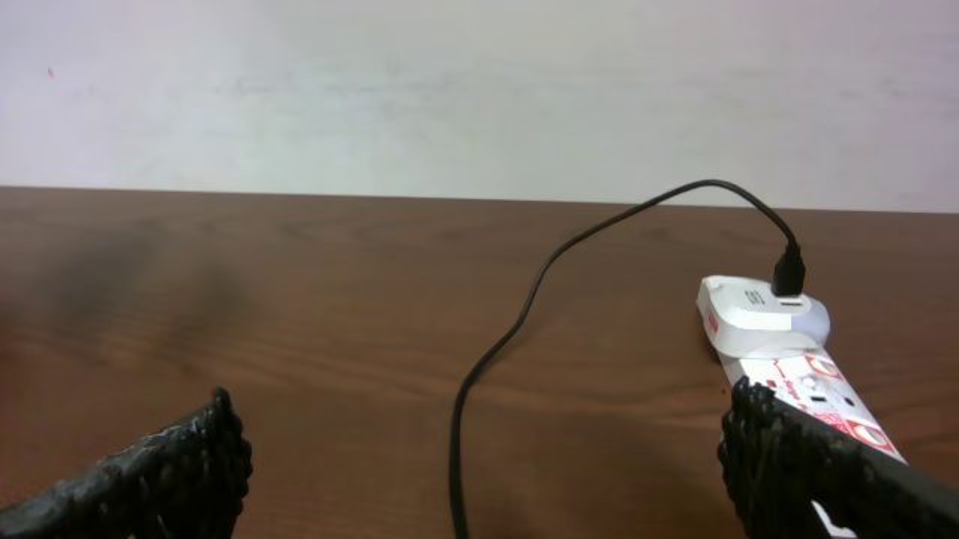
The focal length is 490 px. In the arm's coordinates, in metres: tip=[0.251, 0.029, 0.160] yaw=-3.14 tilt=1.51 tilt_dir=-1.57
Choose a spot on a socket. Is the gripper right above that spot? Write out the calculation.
Socket: pixel (779, 337)
Where the gripper would land: below the image
Offset right in the image ~ 0.185 m
Offset up in the image ~ 0.182 m
Image right, in the arm's axes = (cos(yaw), sin(yaw)) = (cos(-3.14), sin(-3.14)) = (-1.000, -0.002)
Image up, in the arm's axes = (-sin(yaw), cos(yaw)) = (0.002, -1.000)
Move = offset right * image right + offset up * image up = 0.185 * (-1.000, -0.002) + 0.182 * (0.002, -1.000) = (-0.185, -0.182) m
New position = tip + move = (0.251, 0.029) + (-0.185, -0.182) = (0.066, -0.153) m
Length of the move = sqrt((-0.185)**2 + (-0.182)**2) = 0.260 m
Lined up (within 0.02 m)? 0.260 >= 0.02, so no
